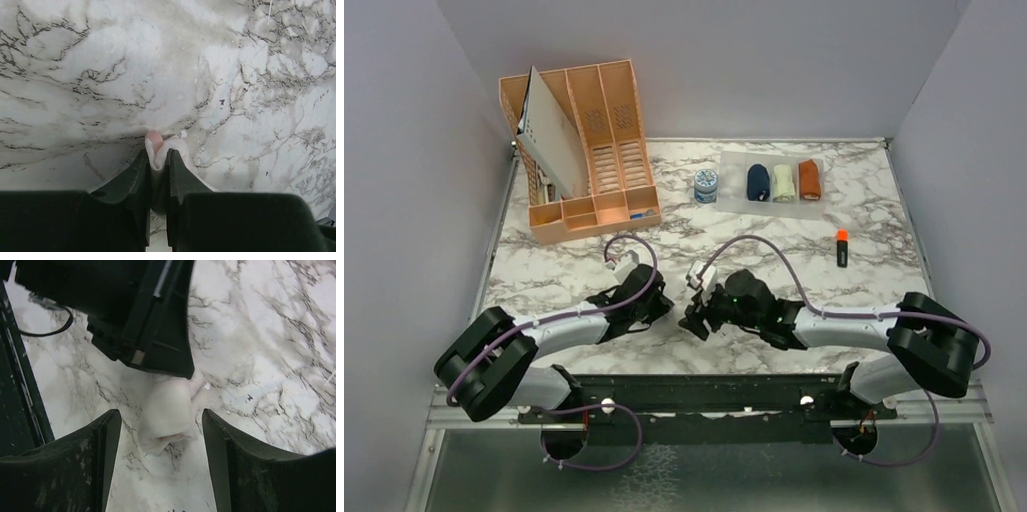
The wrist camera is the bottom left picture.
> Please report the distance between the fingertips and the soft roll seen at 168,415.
Roughly 3.9 centimetres.
